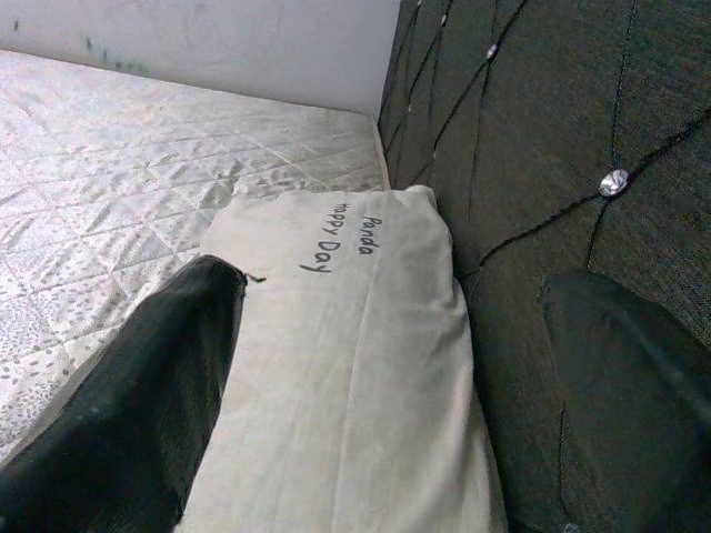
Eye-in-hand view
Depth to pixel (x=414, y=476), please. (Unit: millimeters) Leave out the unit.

295

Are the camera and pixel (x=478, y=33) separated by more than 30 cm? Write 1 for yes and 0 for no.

1

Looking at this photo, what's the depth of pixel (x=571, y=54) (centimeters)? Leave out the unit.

35.2

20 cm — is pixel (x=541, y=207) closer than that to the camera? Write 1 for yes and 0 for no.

0

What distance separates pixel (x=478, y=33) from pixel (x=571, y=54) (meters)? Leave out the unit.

0.257

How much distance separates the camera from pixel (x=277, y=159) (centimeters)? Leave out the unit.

102.7

